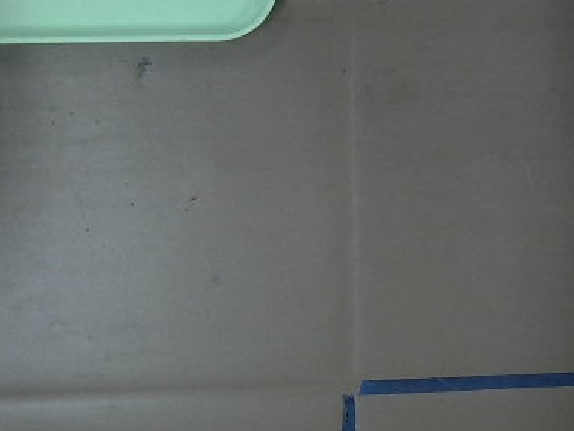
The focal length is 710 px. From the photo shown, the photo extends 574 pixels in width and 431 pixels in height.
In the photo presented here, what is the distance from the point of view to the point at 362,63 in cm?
41.1

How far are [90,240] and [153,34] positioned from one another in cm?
12.9

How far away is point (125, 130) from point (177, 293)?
10.4 cm

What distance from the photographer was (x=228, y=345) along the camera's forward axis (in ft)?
1.499

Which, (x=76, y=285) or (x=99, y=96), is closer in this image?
(x=99, y=96)

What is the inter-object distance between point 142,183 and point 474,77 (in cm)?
20.6

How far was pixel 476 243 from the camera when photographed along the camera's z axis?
1.435 ft

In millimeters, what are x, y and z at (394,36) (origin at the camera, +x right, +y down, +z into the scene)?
(62, -103, 407)

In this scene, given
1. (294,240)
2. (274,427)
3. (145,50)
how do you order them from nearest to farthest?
(145,50), (294,240), (274,427)

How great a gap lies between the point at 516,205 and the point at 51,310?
29.3 cm

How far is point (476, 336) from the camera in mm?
453

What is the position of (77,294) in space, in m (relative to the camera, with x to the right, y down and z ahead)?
(-0.128, 0.049, 0.450)

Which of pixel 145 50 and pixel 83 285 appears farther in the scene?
pixel 83 285

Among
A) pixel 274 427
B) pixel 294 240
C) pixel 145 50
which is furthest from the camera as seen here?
pixel 274 427

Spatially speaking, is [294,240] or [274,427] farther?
[274,427]

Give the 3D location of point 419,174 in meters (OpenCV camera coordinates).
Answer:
(0.080, -0.025, 0.427)

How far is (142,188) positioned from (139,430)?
0.160 meters

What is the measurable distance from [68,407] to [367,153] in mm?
249

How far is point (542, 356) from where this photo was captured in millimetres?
455

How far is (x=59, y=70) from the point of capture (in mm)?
416

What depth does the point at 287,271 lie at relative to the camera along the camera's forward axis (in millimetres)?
444

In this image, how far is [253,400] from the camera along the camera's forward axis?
0.466m

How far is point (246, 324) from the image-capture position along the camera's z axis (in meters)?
0.453
